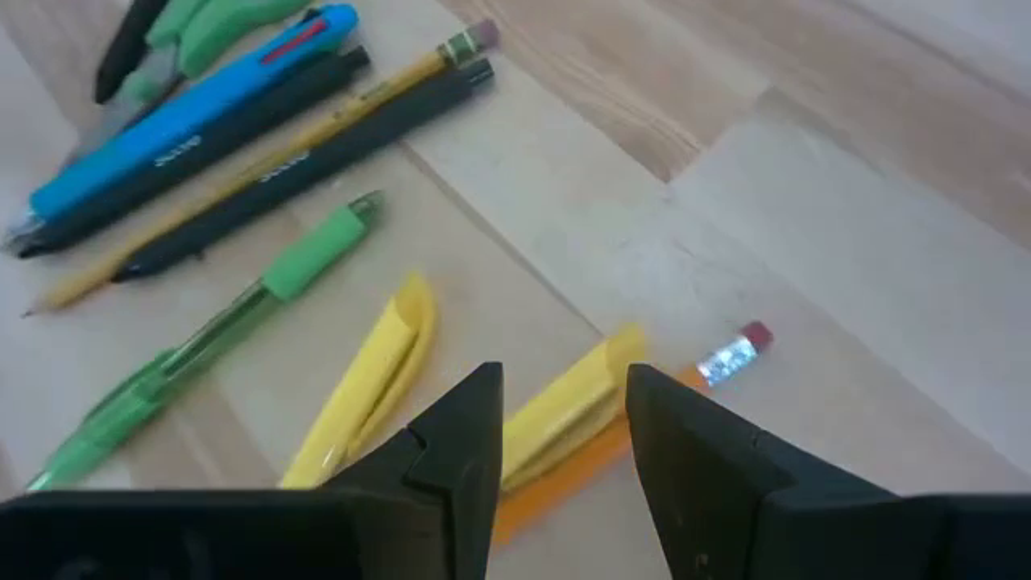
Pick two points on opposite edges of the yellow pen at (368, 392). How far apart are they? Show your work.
Physical size ≈ 1.5 cm
Edges: (343, 377), (391, 407)
Apparent size = √((391 - 343)² + (407 - 377)²) = 57 px
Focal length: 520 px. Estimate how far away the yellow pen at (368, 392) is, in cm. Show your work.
Distance = focal length · physical size / apparent size = 520 · 1.5 / 57 = 13.7 cm
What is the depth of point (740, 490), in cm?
6.2
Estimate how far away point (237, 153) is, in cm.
18.4
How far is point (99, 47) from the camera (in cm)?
21.6
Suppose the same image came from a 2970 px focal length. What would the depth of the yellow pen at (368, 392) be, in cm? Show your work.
Distance = focal length · physical size / apparent size = 2970 · 1.5 / 57 = 78.2 cm
